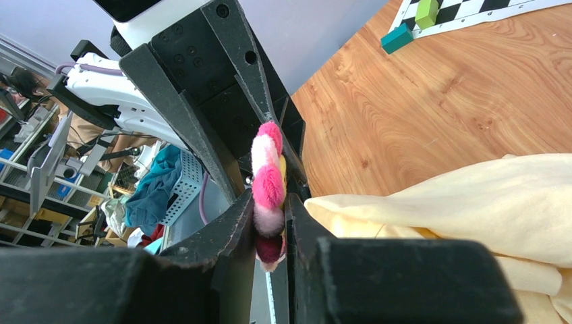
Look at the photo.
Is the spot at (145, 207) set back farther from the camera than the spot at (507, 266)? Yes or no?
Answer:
Yes.
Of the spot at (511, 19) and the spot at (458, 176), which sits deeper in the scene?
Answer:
The spot at (511, 19).
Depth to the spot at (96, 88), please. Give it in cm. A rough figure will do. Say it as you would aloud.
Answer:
Thirty-nine centimetres.
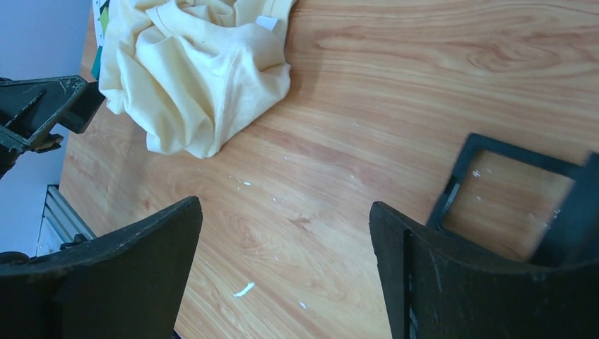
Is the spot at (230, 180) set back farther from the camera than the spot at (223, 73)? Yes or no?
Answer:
Yes.
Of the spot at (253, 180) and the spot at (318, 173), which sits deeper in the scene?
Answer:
The spot at (253, 180).
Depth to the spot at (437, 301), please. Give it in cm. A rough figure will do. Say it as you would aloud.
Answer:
Eight centimetres.
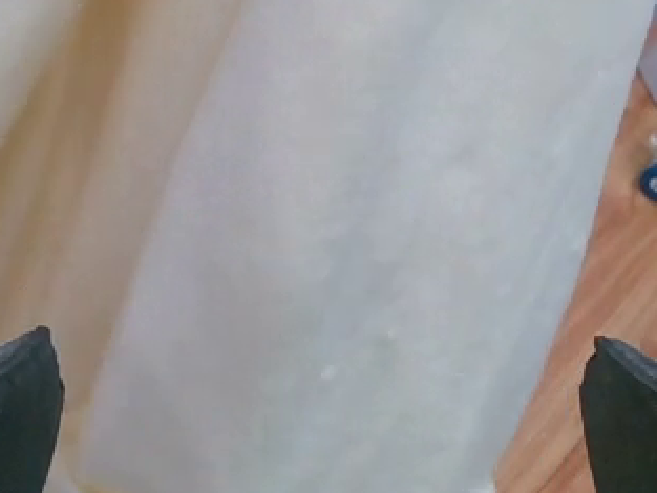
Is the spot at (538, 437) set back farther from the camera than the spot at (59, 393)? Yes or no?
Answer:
Yes.
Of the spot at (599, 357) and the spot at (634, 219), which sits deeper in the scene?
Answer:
The spot at (634, 219).
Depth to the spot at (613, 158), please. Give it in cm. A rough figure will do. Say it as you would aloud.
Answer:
Sixty-seven centimetres.
